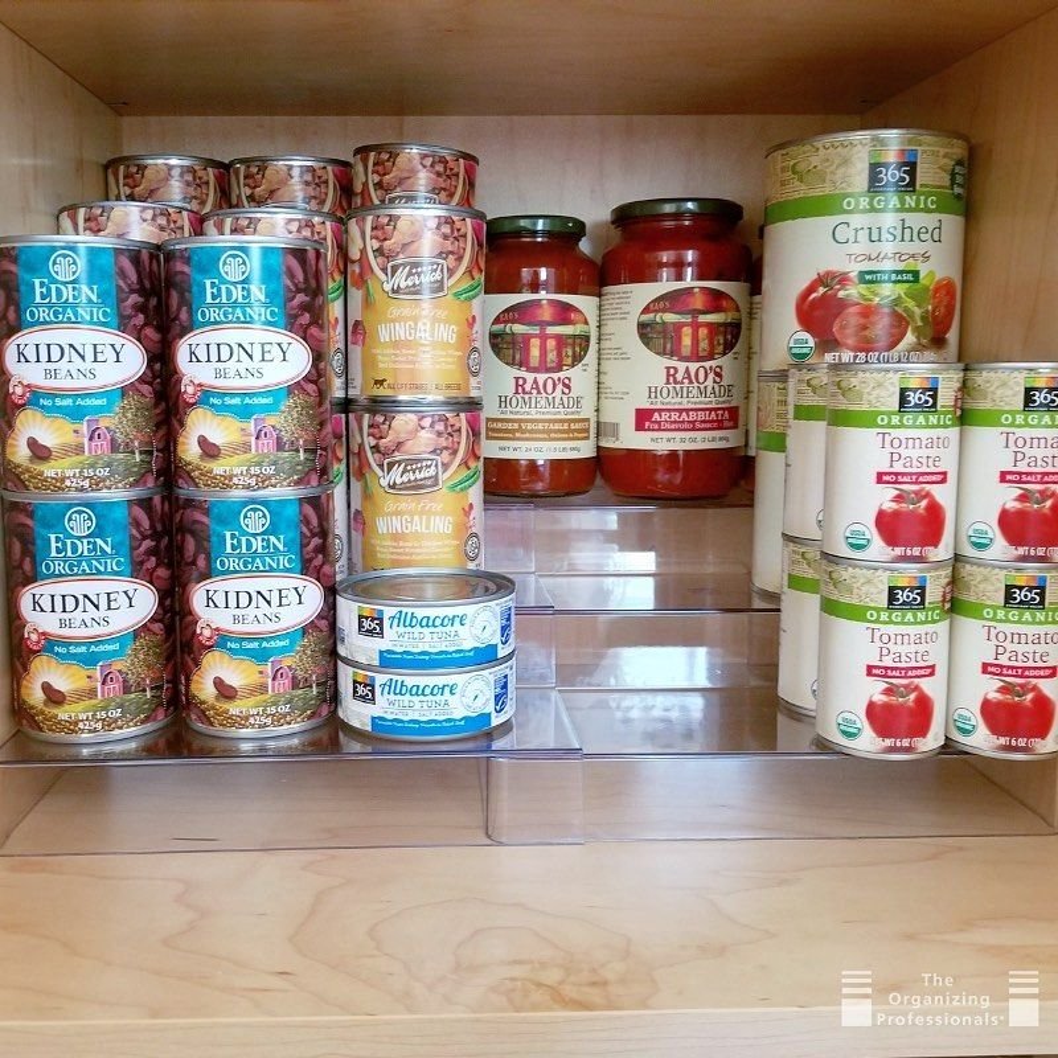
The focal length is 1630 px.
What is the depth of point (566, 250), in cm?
94.3
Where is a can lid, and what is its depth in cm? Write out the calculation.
Position in the image: (426, 586)
Opposite edges: (337, 587), (513, 585)
Size in pixels = √((513 - 337)² + (587 - 585)²) = 176 px
Real size ≈ 9.0 cm
Depth = focal length × real size / size in pixels = 1630 × 9.0 / 176 = 83.4 cm
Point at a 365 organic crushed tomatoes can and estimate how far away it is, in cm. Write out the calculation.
Position in the image: (865, 247)
Opposite edges: (836, 359), (894, 128)
Size in pixels = √((894 - 836)² + (359 - 128)²) = 238 px
Real size ≈ 12.3 cm
Depth = focal length × real size / size in pixels = 1630 × 12.3 / 238 = 84.2 cm
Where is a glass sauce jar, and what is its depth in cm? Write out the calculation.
Position in the image: (673, 349)
Opposite edges: (668, 497), (679, 199)
Size in pixels = √((679 - 668)² + (497 - 199)²) = 298 px
Real size ≈ 17.0 cm
Depth = focal length × real size / size in pixels = 1630 × 17.0 / 298 = 93.0 cm
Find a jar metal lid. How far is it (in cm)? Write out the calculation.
Position in the image: (677, 209)
Opposite edges: (610, 210), (741, 208)
Size in pixels = √((741 - 610)² + (210 - 208)²) = 131 px
Real size ≈ 7.4 cm
Depth = focal length × real size / size in pixels = 1630 × 7.4 / 131 = 92.1 cm
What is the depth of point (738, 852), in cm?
79.6
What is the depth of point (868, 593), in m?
0.77
